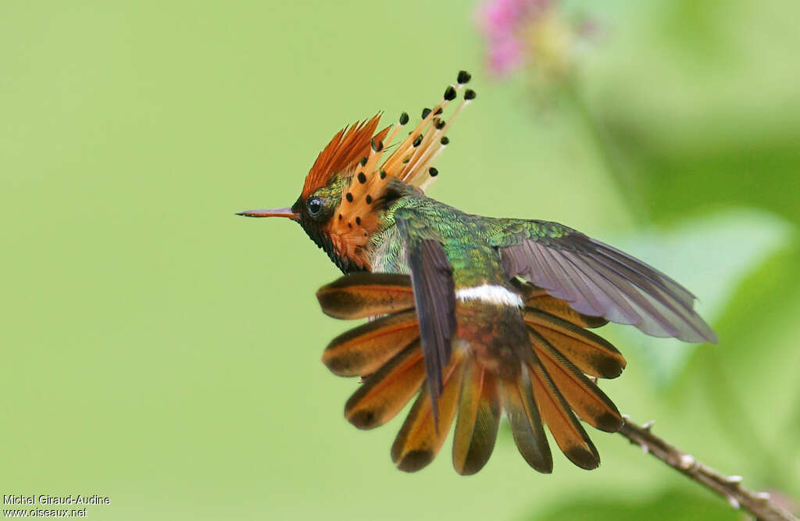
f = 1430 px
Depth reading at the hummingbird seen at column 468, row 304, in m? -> roughly 0.196 m
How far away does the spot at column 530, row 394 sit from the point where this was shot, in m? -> roughly 0.185 m
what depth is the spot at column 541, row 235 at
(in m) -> roughly 0.203 m
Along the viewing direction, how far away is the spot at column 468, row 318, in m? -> roughly 0.193 m
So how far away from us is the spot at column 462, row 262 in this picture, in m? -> roughly 0.201 m
